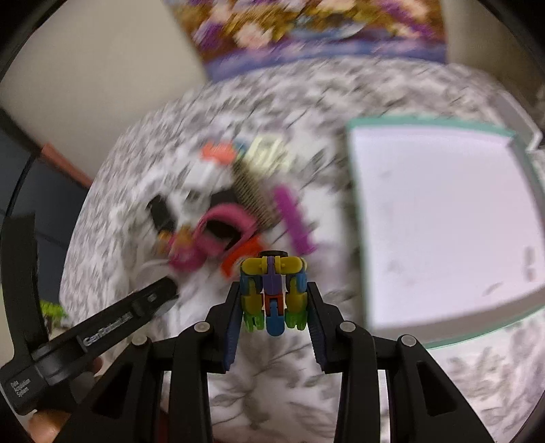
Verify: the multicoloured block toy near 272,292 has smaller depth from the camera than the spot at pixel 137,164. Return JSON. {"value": true}
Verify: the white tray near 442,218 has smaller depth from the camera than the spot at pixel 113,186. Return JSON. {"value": true}
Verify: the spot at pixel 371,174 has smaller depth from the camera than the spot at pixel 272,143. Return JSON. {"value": true}
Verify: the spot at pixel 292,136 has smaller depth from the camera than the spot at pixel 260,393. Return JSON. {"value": false}
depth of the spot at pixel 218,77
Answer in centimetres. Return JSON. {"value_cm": 41.2}
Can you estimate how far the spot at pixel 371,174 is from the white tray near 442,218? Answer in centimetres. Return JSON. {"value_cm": 8.8}
